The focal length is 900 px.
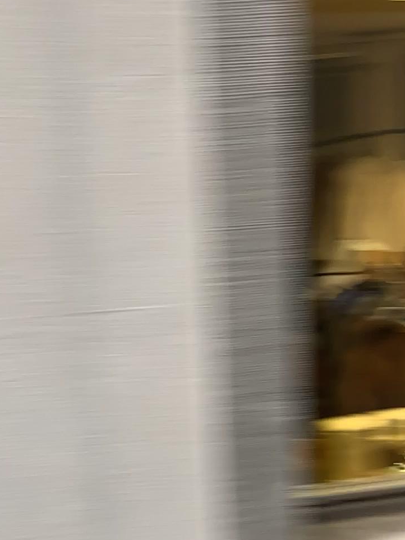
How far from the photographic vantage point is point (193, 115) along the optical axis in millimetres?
1443

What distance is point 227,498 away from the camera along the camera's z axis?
154cm

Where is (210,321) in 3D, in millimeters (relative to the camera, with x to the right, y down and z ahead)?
(13, 86, 1489)

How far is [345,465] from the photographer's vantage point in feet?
5.90

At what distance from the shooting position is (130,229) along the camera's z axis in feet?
4.68

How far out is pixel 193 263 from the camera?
4.80 ft

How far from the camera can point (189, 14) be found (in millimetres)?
1420

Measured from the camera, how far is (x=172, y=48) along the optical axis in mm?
1416

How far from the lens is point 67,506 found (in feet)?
4.76

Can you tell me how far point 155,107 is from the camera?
142 centimetres

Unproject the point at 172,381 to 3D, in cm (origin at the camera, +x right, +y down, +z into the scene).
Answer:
(-5, 18, 148)
